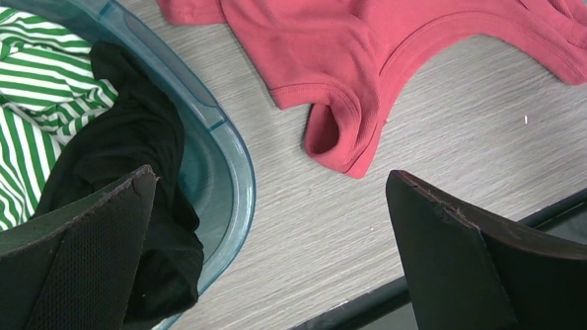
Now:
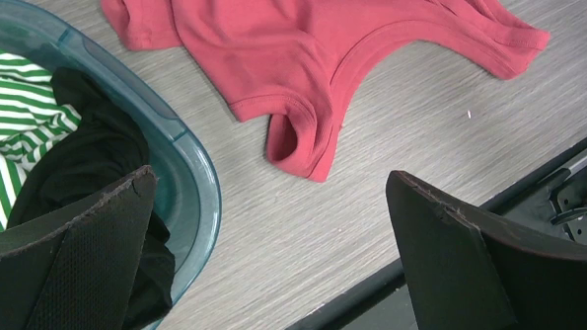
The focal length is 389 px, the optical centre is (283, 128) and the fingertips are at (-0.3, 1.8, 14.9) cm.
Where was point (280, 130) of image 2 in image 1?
[321, 121]
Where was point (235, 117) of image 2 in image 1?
[275, 103]
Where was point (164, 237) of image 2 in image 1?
[193, 224]
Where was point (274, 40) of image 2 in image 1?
[324, 24]
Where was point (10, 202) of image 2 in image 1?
[44, 175]
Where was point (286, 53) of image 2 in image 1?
[335, 40]
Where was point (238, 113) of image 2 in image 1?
[279, 99]
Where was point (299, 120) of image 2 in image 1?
[342, 113]
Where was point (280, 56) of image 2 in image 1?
[329, 42]
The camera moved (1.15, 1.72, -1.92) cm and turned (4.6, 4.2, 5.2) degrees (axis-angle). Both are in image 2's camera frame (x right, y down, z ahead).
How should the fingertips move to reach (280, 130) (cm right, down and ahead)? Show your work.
In image 1: (321, 121)
Lens distortion: small
With the camera's turn undone = (321, 121) rotated by (-4.6, -4.2, -5.2) degrees = (293, 150)
Parallax in y = 150 - 130 = 20 px
Pixels from centre = 150 - 128 = 22 px
Depth = (focal length · move down - pixels from centre · move ahead) / parallax = (389 · 1.72 - 22 · (-1.92)) / 20 = (669.08 - (-42.24)) / 20 = 711.32 / 20 = 35.6 cm
Right of the camera = (x - centre x) · depth / focal length = (280 - 283) · 35.6 / 389 = -0.3 cm
Down from the camera = (y - centre y) · depth / focal length = (130 - 128) · 35.6 / 389 = 0.2 cm
Offset = (right, down, depth) - fingertips = (-0.3, 0.2, 35.6) - (-0.3, 1.8, 14.9) = (0.0, -1.6, 20.7) cm
Is that point where the fingertips would close? no
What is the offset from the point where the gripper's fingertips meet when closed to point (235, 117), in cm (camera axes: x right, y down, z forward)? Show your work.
In image 1: (275, 103)
Lens distortion: small
With the camera's turn undone = (275, 103) rotated by (-4.6, -4.2, -5.2) degrees = (246, 136)
Parallax in y = 136 - 117 = 19 px
Pixels from centre = 136 - 128 = 8 px
Depth = (focal length · move down - pixels from centre · move ahead) / parallax = (389 · 1.72 - 8 · (-1.92)) / 19 = (669.08 - (-15.36)) / 19 = 684.44 / 19 = 36.0 cm
Right of the camera = (x - centre x) · depth / focal length = (235 - 283) · 36.0 / 389 = -4.4 cm
Down from the camera = (y - centre y) · depth / focal length = (117 - 128) · 36.0 / 389 = -1.0 cm
Offset = (right, down, depth) - fingertips = (-4.4, -1.0, 36.0) - (-0.3, 1.8, 14.9) = (-4.1, -2.8, 21.1) cm
Is that point where the fingertips would close? no
